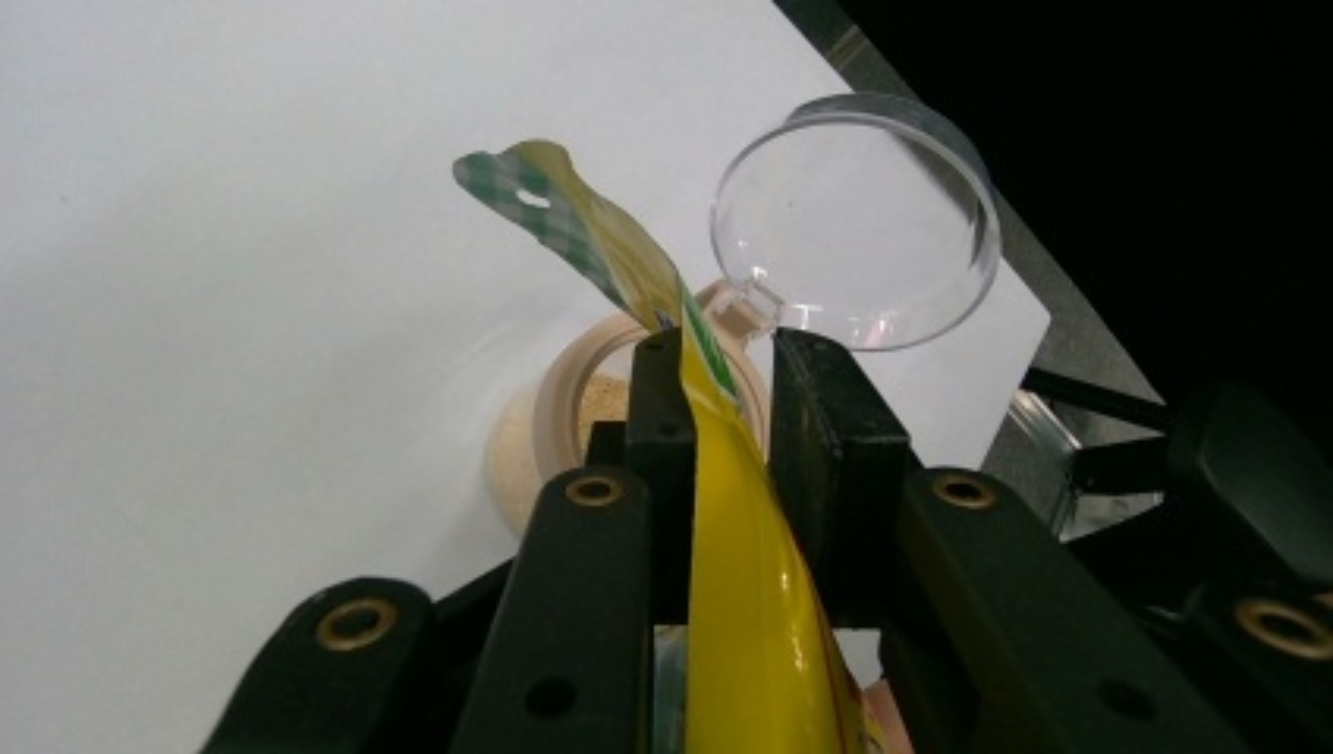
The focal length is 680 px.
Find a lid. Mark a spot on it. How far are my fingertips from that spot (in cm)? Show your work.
Where the fingertips would meet: pixel (727, 389), depth ≈ 11.2 cm
Lid: pixel (853, 205), depth ≈ 19.2 cm
Ahead = object depth - fingertip depth = 19.2 - 11.2 = 8.0 cm
Right of the fingertips ≈ 4.3 cm
Down from the fingertips ≈ -5.0 cm
Straight-line distance = √(ahead² + right² + down²) = √(8.0² + 4.3² + (-5.0)²) = 10.4 cm
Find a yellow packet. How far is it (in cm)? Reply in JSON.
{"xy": [771, 683], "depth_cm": 6.7}
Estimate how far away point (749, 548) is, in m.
0.078
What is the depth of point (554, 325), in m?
0.304
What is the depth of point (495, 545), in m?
0.271
